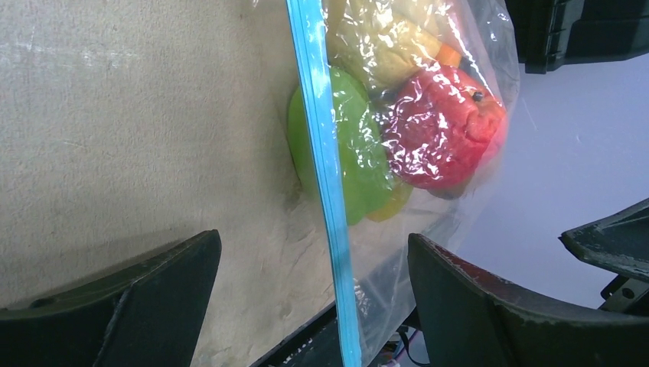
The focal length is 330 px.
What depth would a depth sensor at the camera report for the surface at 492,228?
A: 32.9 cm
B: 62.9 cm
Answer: B
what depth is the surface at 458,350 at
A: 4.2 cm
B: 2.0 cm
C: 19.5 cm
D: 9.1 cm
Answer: D
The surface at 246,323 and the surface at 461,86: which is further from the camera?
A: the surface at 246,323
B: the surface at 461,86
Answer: A
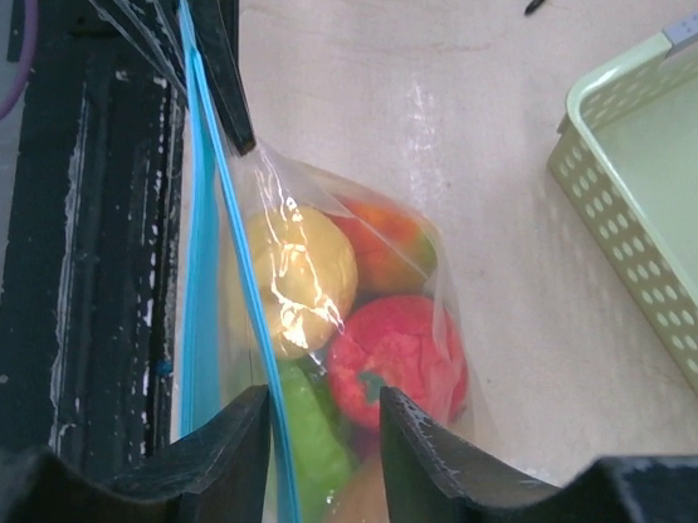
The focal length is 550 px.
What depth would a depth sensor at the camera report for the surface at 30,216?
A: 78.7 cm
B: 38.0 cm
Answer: B
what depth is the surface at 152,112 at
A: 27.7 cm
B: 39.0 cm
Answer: B
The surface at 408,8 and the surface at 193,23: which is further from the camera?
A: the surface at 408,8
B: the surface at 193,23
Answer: A
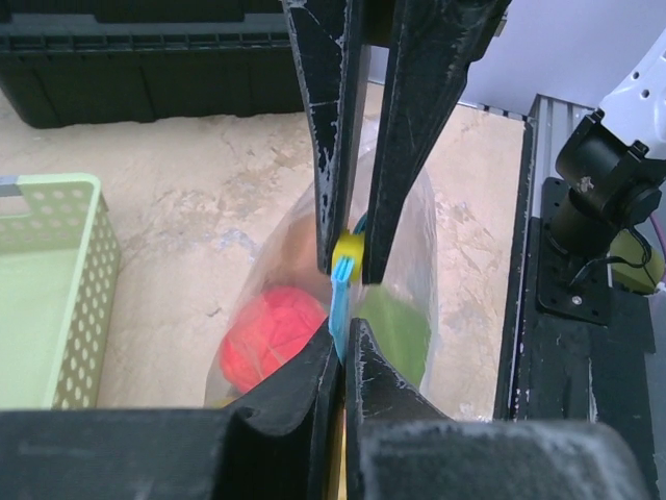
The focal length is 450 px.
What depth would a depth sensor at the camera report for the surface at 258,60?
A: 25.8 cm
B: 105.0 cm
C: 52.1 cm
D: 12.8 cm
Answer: C
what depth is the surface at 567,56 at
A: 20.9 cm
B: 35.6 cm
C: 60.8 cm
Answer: C
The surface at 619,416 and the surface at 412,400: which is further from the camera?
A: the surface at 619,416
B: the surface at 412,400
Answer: A
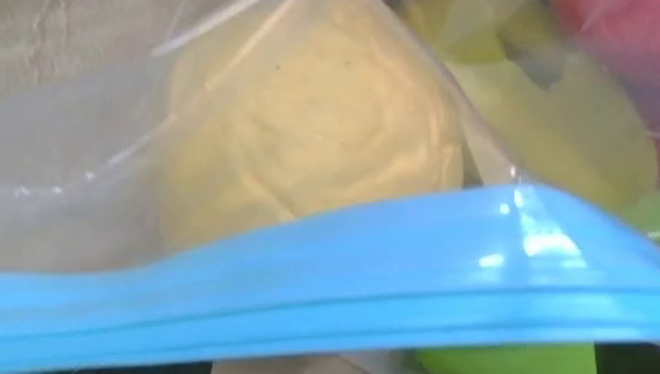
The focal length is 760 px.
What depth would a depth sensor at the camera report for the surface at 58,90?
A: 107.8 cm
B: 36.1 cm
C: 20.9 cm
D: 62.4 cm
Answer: C
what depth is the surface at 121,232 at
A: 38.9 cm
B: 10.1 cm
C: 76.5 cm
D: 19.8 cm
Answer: D
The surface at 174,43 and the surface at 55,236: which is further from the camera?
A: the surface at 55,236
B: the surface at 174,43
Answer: B
